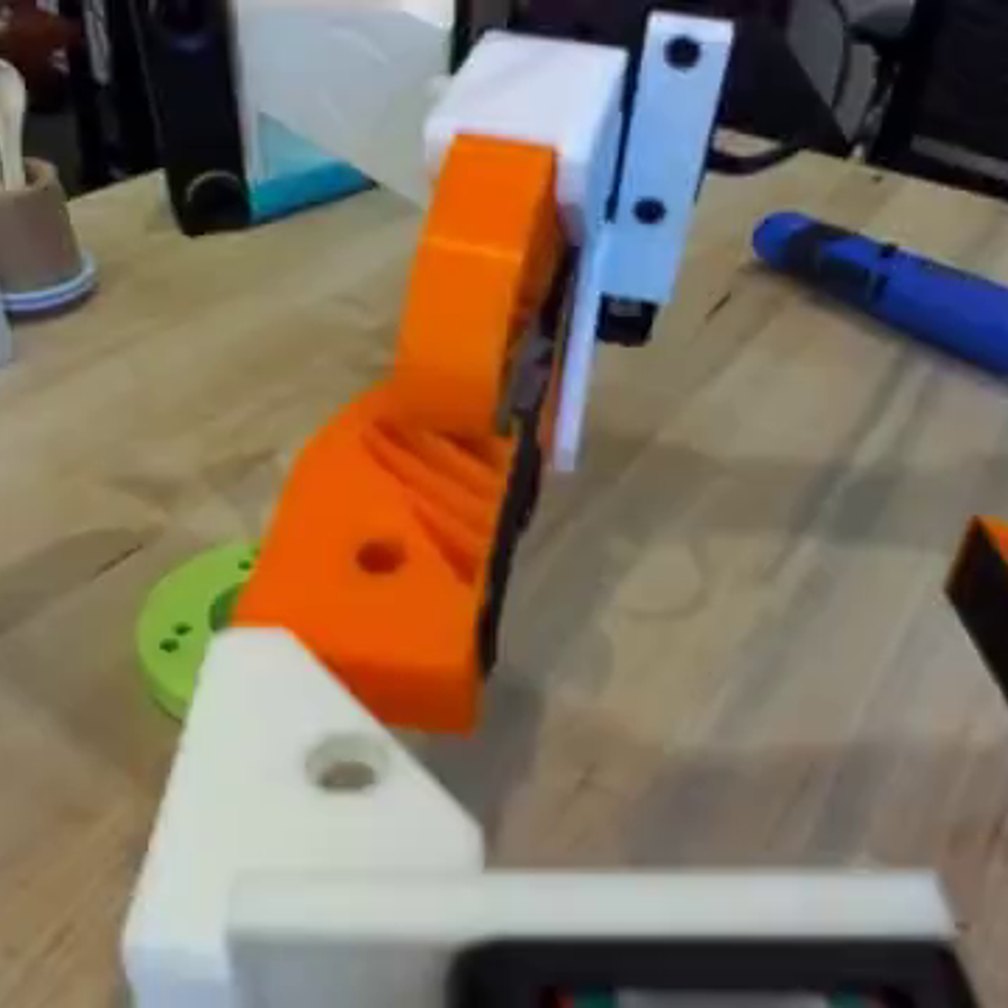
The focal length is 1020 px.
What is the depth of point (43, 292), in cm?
56.3
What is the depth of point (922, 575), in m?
0.451
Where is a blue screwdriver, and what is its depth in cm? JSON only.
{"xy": [953, 309], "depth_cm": 59.2}
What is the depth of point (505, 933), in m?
0.085
